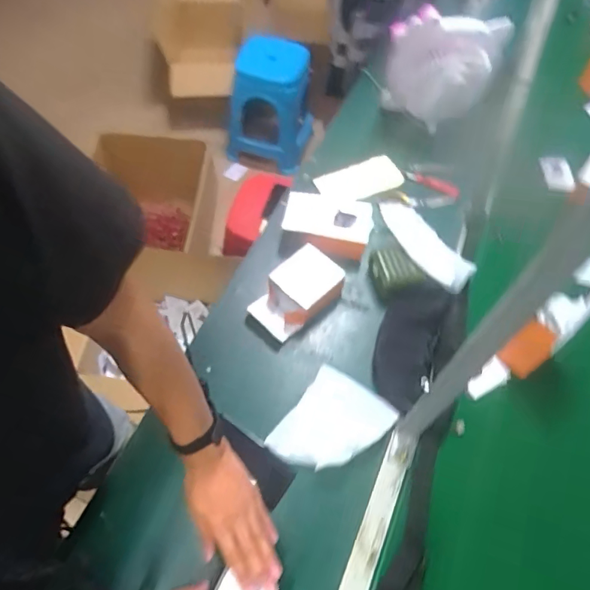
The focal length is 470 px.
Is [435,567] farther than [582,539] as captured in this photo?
Yes

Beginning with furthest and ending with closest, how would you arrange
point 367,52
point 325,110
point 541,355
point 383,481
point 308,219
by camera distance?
point 325,110, point 367,52, point 308,219, point 541,355, point 383,481

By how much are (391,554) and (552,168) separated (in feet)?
3.089

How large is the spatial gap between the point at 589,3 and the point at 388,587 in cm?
187.1

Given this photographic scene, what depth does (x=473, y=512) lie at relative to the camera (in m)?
1.203

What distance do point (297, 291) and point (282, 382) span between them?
164 mm

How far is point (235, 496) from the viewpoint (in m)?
0.600

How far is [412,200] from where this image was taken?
1.052m

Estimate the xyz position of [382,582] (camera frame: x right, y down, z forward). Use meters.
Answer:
(0.126, 0.416, 0.681)

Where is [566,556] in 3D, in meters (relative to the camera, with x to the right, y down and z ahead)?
(0.600, 0.578, 1.039)

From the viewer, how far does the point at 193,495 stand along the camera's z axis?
0.591 m

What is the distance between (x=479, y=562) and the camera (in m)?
1.127

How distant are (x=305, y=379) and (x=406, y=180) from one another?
55.5cm

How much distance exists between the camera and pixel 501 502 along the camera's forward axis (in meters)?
1.180

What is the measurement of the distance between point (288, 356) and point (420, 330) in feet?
0.840

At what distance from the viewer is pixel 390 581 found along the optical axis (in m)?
0.680

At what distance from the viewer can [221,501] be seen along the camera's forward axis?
0.591 metres

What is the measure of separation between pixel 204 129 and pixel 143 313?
1851 mm

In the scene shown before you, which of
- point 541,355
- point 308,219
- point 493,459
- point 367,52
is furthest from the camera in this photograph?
point 367,52

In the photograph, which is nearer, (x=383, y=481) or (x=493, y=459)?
(x=383, y=481)

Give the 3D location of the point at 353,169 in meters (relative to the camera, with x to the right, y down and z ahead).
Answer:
(0.136, -0.289, 1.083)

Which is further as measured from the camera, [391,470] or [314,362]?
[314,362]

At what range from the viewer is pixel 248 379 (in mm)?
833
